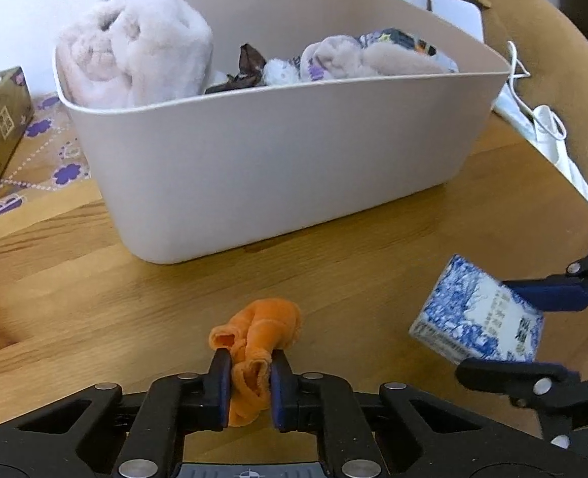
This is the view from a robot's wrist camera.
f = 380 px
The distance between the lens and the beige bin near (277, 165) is 184 mm.
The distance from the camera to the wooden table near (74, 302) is 200 mm.
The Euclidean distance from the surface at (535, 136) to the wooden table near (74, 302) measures 556 mm.
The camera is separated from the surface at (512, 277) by 264 mm.
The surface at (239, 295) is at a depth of 221 mm.
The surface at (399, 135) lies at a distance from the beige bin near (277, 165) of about 79 mm.
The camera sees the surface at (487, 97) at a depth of 229 mm.
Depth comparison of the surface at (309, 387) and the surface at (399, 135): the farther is the surface at (399, 135).
